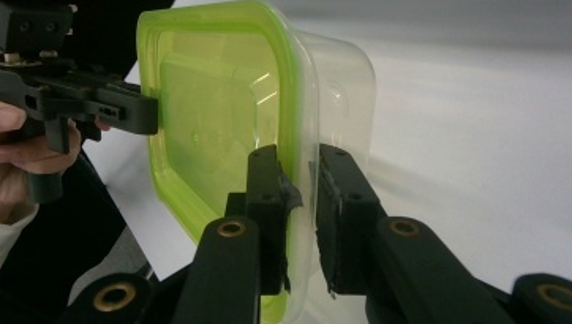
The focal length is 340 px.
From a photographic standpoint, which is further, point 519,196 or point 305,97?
point 519,196

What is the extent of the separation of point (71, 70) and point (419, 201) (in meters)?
0.248

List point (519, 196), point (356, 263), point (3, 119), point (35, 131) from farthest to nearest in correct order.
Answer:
point (35, 131) > point (3, 119) > point (519, 196) > point (356, 263)

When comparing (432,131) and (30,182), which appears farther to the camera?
(30,182)

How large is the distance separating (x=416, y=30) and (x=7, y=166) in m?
0.308

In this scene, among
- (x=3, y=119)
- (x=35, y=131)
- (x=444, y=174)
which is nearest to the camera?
(x=444, y=174)

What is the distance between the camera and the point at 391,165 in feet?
0.608

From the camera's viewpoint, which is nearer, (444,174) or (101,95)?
(444,174)

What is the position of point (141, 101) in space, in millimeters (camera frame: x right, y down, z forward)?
(-89, -37, 207)

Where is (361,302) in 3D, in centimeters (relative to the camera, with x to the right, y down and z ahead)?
(3.6, 6.7, 16.8)

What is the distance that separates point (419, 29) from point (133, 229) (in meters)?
0.285

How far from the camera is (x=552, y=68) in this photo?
0.155 meters

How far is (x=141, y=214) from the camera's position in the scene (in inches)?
12.40

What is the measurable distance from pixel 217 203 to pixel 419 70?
0.464 feet

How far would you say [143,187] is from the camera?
331mm

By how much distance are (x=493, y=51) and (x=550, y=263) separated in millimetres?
102

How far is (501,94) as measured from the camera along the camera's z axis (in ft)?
0.540

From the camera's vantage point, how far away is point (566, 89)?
14.9 cm

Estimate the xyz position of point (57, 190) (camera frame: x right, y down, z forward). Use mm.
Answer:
(-186, 23, 270)

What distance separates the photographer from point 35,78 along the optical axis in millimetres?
208

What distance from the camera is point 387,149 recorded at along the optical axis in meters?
0.190

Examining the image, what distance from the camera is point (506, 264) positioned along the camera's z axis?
0.140 metres

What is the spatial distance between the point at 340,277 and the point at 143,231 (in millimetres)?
268
